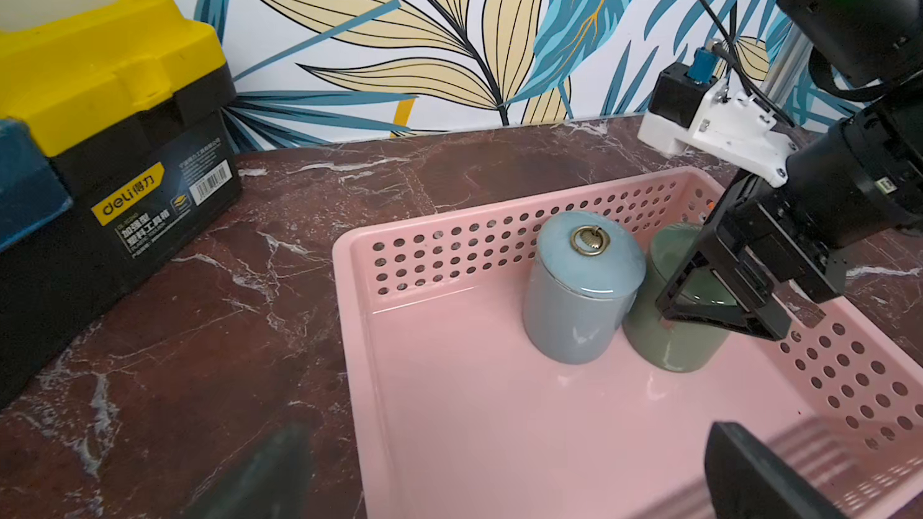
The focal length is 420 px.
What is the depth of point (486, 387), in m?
0.308
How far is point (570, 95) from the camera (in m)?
0.637
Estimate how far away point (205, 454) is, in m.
0.259
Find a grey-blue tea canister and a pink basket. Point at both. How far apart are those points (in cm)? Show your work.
Grey-blue tea canister: pixel (588, 269), depth: about 28.2 cm
Pink basket: pixel (530, 463), depth: about 27.6 cm
Gap across the image: about 12.6 cm
Depth gap = 28.2 - 27.6 = 0.6 cm
Distance = sqrt(gap across the image^2 + depth gap^2) = sqrt(12.6^2 + 0.6^2) = 12.6 cm
